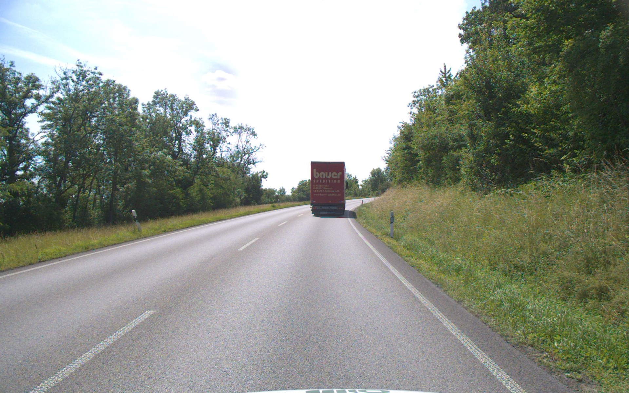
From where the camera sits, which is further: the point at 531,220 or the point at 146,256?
the point at 146,256

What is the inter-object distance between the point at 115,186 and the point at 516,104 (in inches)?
2023

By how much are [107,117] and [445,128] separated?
3167 centimetres

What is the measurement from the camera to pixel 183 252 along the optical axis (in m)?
14.5

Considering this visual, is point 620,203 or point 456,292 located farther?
point 620,203

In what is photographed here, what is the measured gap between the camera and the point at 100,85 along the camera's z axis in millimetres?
51708

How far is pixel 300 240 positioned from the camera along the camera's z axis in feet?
59.8

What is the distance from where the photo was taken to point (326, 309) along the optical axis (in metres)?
7.24

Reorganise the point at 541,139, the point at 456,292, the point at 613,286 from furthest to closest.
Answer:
the point at 541,139, the point at 456,292, the point at 613,286

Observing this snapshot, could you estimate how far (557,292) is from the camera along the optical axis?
836cm

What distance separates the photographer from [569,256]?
29.6ft

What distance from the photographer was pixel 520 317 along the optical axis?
666cm

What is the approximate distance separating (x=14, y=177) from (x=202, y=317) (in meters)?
41.1

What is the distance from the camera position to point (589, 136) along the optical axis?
1184 centimetres

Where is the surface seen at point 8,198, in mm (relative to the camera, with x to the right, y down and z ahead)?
(-22110, 333, 37578)

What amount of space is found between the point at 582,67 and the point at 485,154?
30.8ft

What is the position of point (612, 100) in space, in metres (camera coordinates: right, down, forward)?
(6.53, -1.99, 11.81)

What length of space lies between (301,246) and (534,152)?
8.09 metres

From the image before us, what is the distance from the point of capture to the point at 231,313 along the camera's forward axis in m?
6.92

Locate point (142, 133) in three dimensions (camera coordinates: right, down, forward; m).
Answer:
(-20.42, -6.59, 61.02)

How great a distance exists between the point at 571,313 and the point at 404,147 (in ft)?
120

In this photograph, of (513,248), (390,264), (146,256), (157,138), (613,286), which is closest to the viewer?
(613,286)

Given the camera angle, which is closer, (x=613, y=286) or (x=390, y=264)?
(x=613, y=286)
